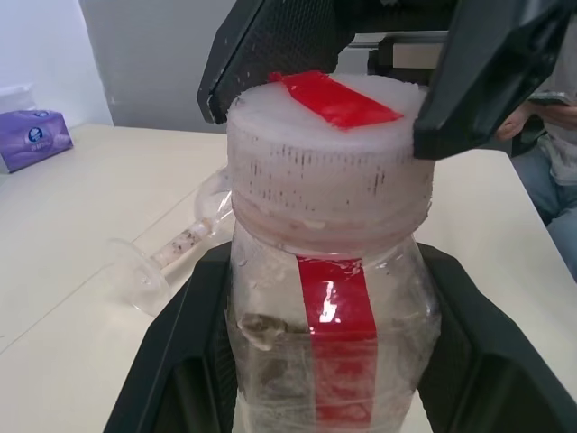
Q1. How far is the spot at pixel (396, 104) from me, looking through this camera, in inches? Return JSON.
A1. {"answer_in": 2.6}

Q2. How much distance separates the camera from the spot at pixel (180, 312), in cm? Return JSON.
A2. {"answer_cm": 6.5}

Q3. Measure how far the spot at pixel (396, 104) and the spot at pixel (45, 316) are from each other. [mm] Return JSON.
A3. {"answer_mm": 309}

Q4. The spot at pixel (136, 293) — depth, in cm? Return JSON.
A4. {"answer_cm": 28.8}

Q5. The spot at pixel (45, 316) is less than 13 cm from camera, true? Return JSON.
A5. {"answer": false}

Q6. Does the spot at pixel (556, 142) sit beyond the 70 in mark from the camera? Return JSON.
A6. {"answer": false}

